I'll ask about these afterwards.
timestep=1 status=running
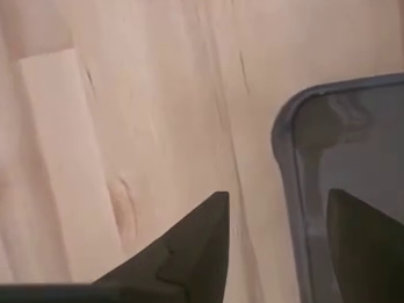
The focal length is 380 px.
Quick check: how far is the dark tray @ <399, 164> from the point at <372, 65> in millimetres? 65
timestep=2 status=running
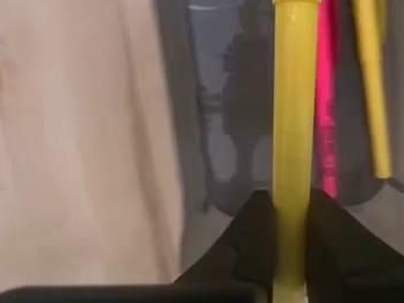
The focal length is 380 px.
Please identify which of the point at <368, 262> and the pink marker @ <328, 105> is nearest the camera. point at <368, 262>
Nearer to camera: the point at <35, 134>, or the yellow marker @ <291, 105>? yellow marker @ <291, 105>
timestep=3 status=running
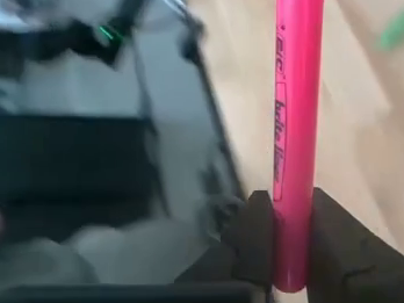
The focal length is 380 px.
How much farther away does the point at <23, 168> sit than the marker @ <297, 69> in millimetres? 2072
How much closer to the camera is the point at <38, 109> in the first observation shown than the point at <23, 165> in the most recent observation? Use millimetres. 1886
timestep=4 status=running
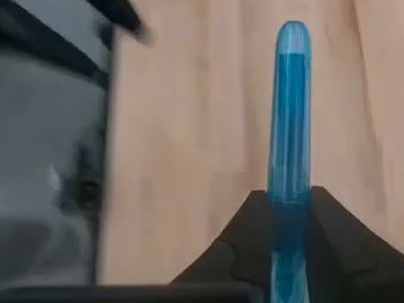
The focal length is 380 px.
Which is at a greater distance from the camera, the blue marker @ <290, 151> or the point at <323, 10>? point at <323, 10>
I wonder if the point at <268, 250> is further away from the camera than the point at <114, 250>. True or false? false
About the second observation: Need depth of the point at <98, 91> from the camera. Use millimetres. 249
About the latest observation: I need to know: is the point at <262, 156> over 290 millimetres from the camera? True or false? true
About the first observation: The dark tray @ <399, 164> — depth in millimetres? 225
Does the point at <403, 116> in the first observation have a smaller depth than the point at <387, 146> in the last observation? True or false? true
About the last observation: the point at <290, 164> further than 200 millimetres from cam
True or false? false
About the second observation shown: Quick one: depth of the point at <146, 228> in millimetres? 267
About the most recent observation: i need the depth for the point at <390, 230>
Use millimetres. 330
